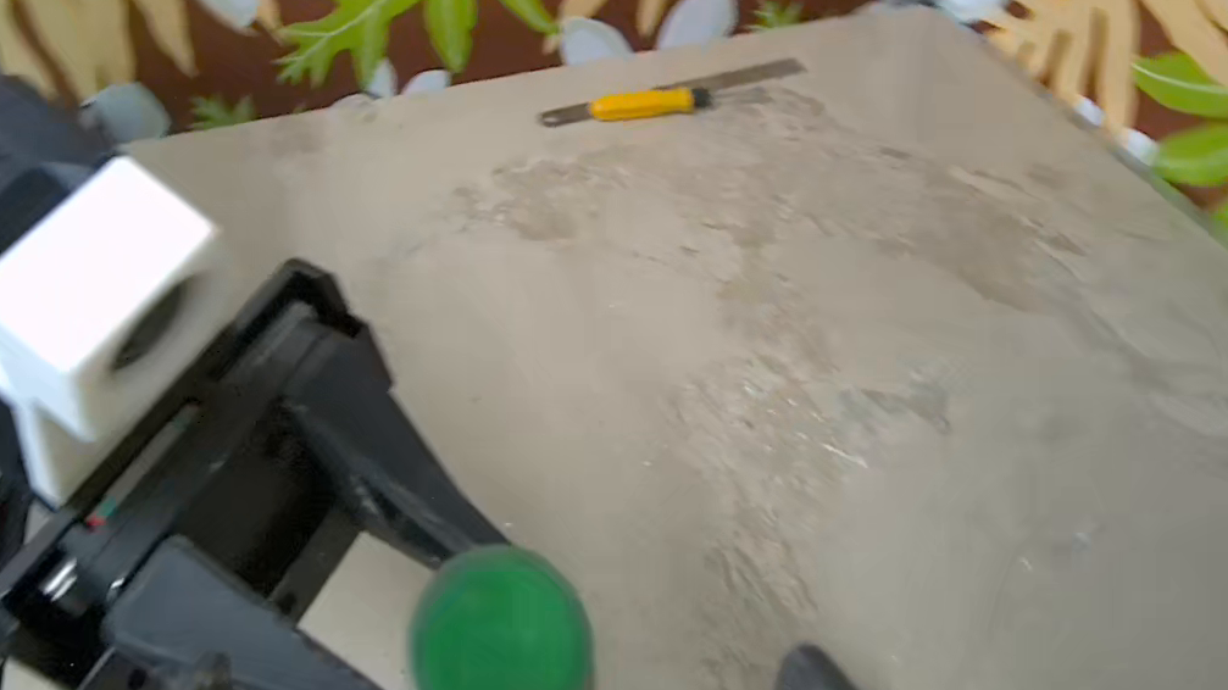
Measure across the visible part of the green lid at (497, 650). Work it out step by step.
True span ≈ 3.1 cm
Edges: (411, 670), (589, 630)
Span in the image = √((589 - 411)² + (670 - 630)²) = 182 px
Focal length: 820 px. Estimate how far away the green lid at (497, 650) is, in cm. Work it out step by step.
Distance from the camera = focal length · true span / span in the image = 820 · 3.1 / 182 = 14.0 cm
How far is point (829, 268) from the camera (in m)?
0.507
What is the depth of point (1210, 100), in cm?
55.3
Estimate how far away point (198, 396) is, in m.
0.193
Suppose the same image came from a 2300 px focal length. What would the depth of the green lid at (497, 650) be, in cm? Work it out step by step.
Distance from the camera = focal length · true span / span in the image = 2300 · 3.1 / 182 = 39.2 cm
